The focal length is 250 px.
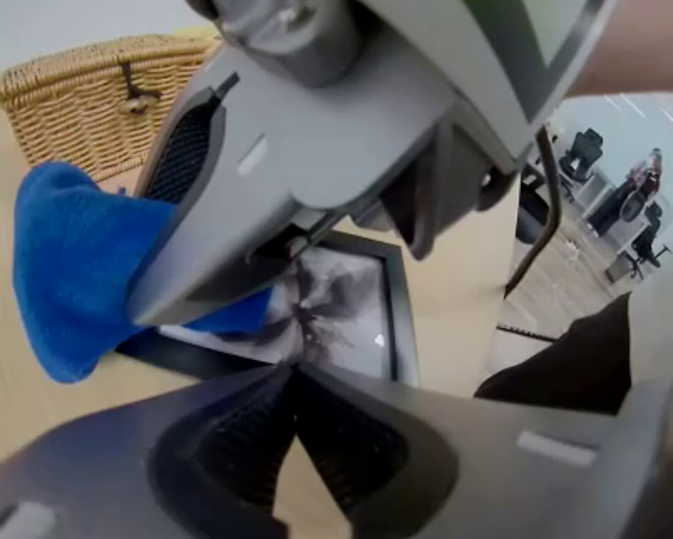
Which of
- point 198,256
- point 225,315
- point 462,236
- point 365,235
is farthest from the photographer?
point 462,236

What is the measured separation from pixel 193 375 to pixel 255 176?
0.308 ft

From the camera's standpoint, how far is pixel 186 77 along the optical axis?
0.16 m

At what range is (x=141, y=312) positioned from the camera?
0.09 meters

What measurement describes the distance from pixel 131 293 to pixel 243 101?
3.77 inches

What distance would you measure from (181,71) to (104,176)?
114mm

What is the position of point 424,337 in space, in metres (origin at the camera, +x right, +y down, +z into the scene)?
(0.058, 0.044, 0.164)

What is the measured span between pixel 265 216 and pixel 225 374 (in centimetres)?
8.3

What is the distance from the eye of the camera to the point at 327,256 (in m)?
0.17

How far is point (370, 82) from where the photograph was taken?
46mm

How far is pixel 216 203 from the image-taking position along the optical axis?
0.07m

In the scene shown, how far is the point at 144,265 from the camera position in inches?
3.43

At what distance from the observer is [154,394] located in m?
0.10

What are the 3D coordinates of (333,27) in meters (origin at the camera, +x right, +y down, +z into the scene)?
(0.002, -0.049, 0.039)

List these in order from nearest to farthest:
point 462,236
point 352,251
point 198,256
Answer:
1. point 198,256
2. point 352,251
3. point 462,236

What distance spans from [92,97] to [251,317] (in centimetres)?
19.5

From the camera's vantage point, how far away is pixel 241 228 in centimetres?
6.4

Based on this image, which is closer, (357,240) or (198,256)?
(198,256)

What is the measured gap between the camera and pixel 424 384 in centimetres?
14.5

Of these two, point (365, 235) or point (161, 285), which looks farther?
point (365, 235)

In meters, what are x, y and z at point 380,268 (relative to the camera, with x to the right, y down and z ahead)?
(0.031, 0.000, 0.179)

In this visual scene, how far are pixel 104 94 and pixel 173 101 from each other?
0.06m

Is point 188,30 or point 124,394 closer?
point 124,394
